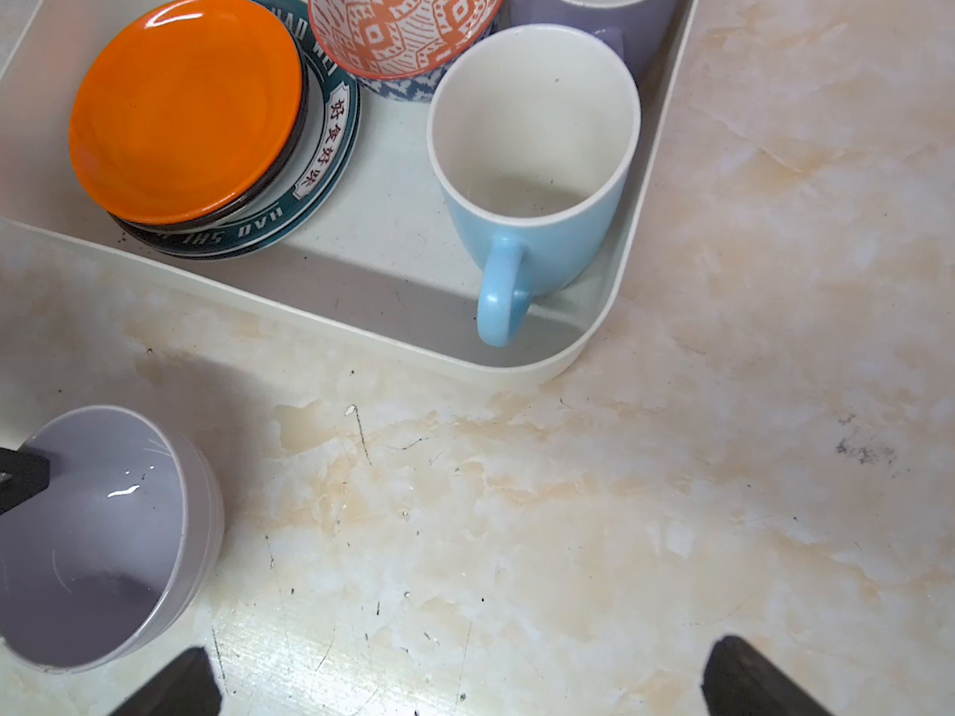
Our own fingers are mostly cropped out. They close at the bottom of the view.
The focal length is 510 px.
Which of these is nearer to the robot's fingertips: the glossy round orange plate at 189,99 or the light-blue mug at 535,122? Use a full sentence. The jaws are nearer to one of the glossy round orange plate at 189,99 and the light-blue mug at 535,122, namely the light-blue mug.
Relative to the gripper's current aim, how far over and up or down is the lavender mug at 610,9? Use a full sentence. The end effector points straight at the lavender mug at 610,9 after shifting 6.8cm right and 12.4cm up.
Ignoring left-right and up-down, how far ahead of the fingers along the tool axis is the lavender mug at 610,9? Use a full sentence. For the fingertips to be even with the lavender mug at 610,9, the arm must advance 20.4cm.
